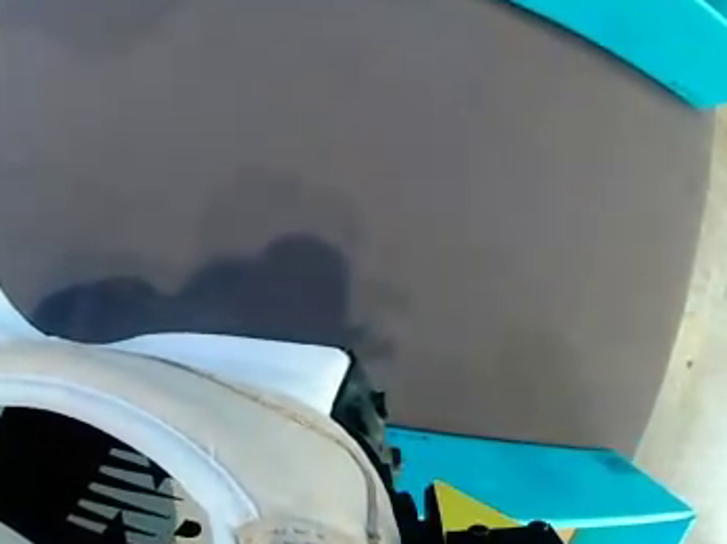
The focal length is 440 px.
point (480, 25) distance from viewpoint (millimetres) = 340
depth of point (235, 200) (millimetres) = 333
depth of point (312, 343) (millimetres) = 349
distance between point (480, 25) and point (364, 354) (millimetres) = 309
